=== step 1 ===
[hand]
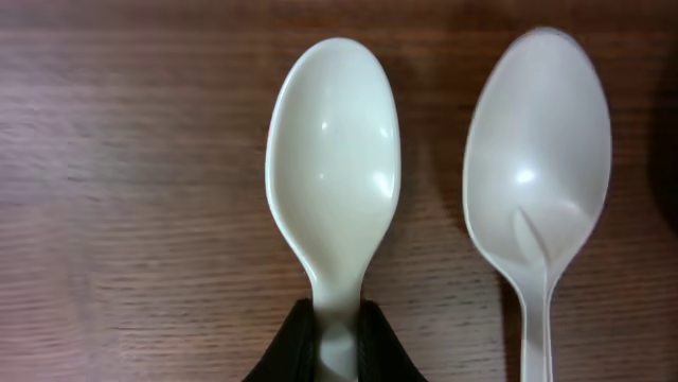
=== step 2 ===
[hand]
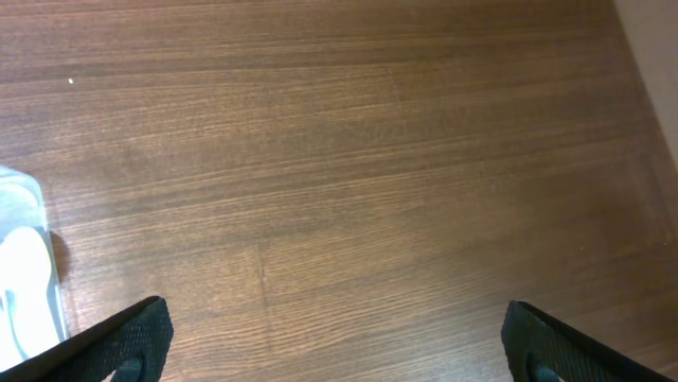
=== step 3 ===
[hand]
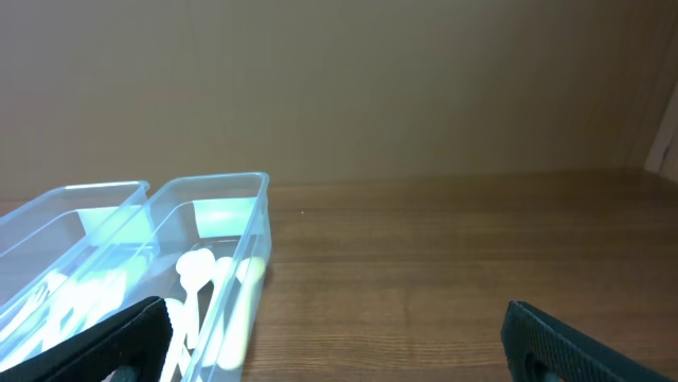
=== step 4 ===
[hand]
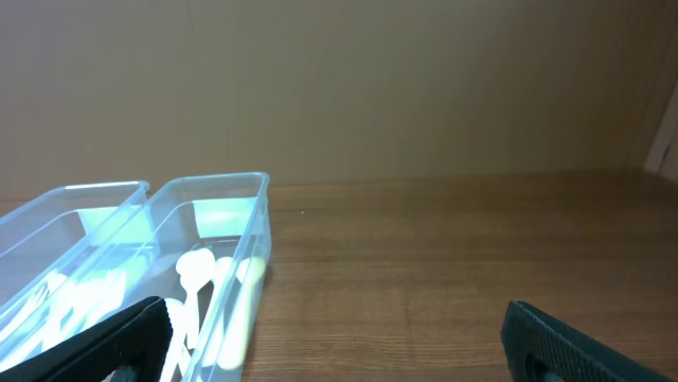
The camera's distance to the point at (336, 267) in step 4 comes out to 411 millimetres.
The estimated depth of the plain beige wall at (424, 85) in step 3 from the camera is 556 millimetres.
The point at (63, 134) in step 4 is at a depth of 608 millimetres.
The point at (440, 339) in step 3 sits 310 millimetres from the camera.
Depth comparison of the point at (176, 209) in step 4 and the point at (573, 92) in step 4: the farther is the point at (573, 92) in step 4.
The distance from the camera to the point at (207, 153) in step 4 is 618 millimetres.
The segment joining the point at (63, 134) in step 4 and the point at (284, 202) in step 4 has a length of 421 millimetres.
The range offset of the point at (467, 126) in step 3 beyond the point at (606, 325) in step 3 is 273 millimetres.
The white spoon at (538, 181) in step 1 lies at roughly 84 millimetres from the camera.
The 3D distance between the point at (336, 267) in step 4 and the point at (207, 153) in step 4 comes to 349 millimetres.
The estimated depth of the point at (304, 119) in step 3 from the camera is 585 millimetres.
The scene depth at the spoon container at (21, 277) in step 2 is 265 millimetres.
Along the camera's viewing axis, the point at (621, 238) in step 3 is 429 millimetres out.
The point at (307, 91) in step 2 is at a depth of 339 millimetres.
